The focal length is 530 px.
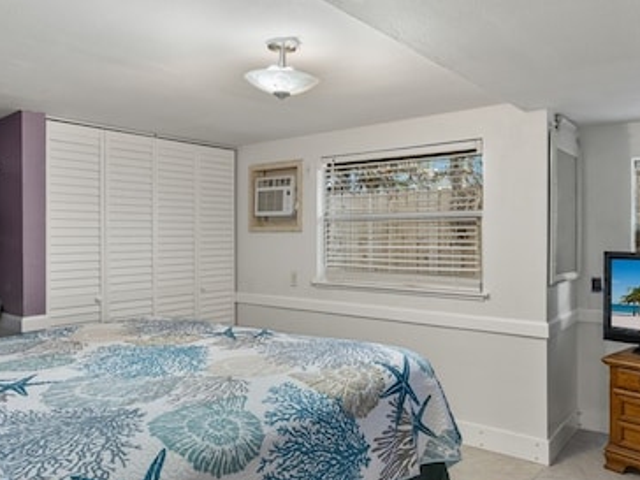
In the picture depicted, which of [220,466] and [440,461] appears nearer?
[220,466]

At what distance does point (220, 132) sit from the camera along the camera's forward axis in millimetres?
4420

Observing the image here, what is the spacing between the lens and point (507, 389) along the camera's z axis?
336 cm

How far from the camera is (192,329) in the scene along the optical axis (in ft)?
9.77

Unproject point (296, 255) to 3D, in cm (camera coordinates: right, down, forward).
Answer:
(-19, 15, 462)

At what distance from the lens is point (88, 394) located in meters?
1.77

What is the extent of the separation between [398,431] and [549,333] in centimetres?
161

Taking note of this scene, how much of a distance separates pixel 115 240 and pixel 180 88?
1.55m

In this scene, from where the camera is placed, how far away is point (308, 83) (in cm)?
243

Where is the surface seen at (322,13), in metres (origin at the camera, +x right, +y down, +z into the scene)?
(0.02, -0.86, 2.06)

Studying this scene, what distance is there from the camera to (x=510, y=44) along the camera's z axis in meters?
2.11

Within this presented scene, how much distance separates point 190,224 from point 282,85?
100 inches

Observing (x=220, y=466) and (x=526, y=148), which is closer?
(x=220, y=466)

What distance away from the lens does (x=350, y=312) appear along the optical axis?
4.17 meters

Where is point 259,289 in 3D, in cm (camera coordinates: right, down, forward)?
(-55, 46, 490)

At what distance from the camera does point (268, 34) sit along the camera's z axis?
7.44 feet

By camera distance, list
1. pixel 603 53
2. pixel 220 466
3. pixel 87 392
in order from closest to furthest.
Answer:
pixel 220 466, pixel 87 392, pixel 603 53

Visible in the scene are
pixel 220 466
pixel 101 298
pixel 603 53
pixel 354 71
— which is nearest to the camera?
pixel 220 466

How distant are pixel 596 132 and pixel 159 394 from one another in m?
3.36

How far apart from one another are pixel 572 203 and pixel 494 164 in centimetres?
67

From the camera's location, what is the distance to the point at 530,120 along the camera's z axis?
3.25 m

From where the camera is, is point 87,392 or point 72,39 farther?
point 72,39

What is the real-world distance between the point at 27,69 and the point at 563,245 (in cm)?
329
